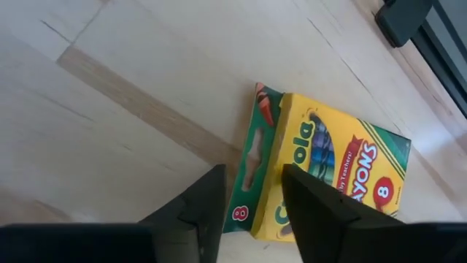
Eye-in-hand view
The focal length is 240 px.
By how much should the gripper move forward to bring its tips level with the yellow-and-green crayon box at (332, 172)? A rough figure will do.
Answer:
0.01 m
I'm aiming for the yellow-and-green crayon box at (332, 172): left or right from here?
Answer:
right
